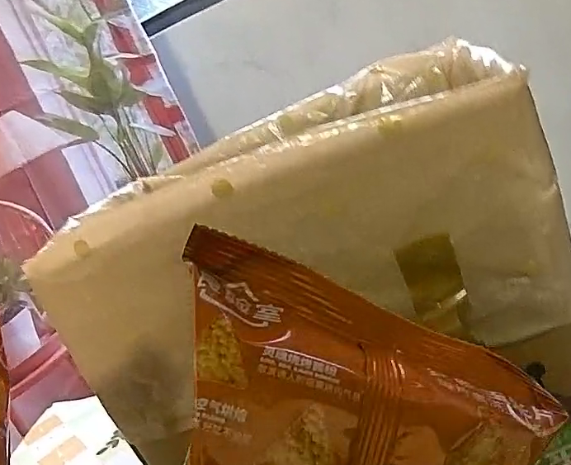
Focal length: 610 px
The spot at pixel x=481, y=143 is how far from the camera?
around 10.8 inches
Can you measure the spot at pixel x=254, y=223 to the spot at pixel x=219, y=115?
around 59.2 inches
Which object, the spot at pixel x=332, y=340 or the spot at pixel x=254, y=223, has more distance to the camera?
the spot at pixel x=254, y=223
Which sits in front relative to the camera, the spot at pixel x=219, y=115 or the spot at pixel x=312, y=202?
the spot at pixel x=312, y=202
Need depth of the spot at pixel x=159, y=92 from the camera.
around 60.2 inches
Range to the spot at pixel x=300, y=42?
around 65.5 inches
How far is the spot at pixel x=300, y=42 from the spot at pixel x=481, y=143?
around 58.0 inches
